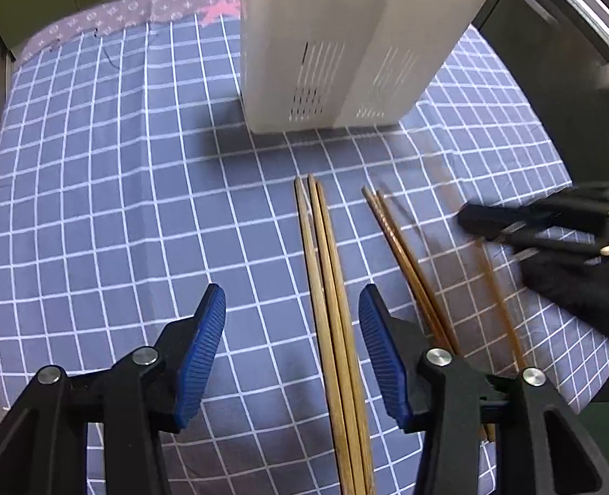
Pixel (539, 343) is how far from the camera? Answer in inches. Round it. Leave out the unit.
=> 9
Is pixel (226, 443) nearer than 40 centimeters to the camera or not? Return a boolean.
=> True
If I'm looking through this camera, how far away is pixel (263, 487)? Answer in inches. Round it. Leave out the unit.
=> 7
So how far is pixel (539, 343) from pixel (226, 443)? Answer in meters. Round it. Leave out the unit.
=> 0.27
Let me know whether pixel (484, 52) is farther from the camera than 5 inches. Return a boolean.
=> True
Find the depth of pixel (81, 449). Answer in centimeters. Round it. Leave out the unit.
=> 5
